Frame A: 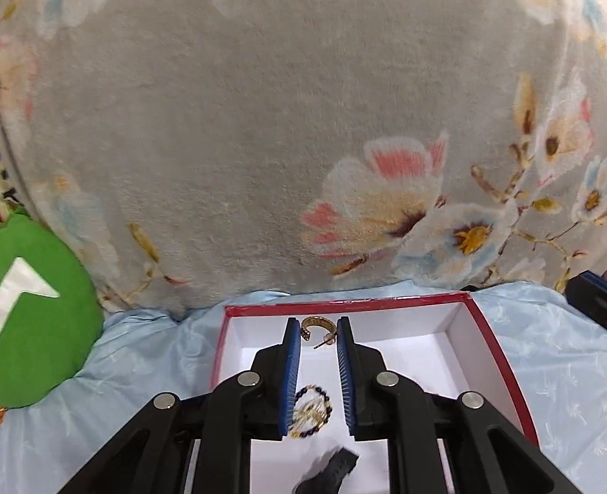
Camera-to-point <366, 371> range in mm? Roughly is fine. 78
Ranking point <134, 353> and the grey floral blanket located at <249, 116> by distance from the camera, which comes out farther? point <134, 353>
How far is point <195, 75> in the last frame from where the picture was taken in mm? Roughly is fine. 216
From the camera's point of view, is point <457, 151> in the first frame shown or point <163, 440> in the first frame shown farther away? point <457, 151> in the first frame shown
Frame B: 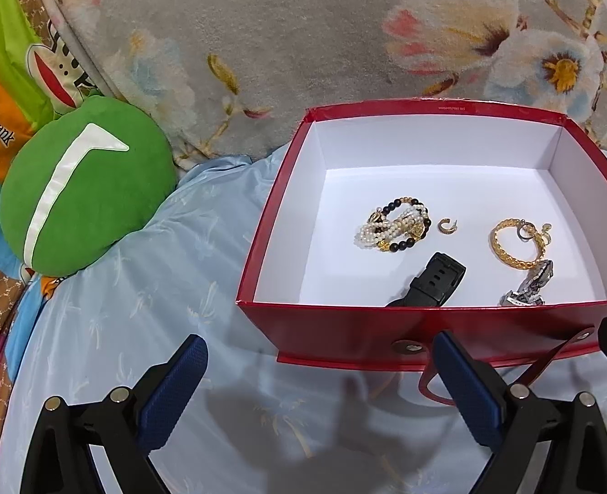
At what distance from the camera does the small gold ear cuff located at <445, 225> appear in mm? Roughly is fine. 250
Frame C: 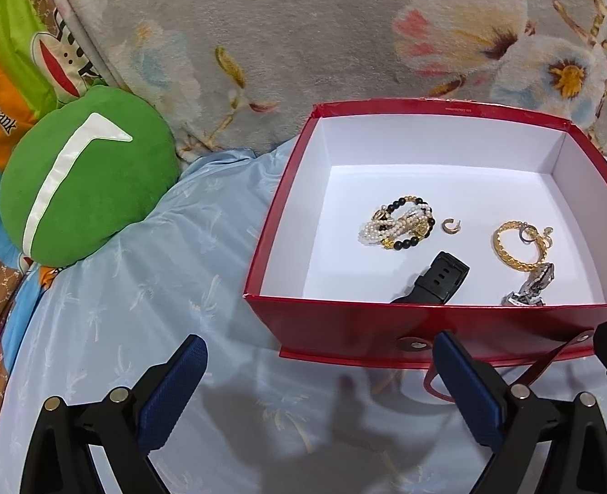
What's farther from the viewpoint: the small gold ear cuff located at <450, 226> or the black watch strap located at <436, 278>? small gold ear cuff
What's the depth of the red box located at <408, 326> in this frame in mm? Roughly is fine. 136
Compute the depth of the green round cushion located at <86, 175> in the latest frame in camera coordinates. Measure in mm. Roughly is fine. 327
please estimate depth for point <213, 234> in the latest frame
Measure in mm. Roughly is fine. 313
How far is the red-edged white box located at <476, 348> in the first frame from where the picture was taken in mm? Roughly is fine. 301
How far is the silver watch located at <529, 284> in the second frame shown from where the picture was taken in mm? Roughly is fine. 183
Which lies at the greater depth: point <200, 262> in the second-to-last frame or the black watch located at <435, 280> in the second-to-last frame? point <200, 262> in the second-to-last frame
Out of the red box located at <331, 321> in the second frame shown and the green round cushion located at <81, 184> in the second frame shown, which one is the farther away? green round cushion
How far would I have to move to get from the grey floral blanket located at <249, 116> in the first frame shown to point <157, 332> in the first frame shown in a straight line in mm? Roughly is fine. 348
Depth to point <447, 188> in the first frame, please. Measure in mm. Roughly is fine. 316
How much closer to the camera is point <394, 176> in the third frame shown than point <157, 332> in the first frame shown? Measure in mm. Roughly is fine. 78
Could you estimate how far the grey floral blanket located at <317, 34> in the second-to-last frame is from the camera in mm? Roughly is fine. 264
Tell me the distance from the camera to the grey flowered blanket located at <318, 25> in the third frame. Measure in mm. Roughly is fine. 255
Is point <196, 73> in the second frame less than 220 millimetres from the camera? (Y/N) N
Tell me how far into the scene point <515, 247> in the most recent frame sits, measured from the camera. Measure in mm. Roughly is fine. 216
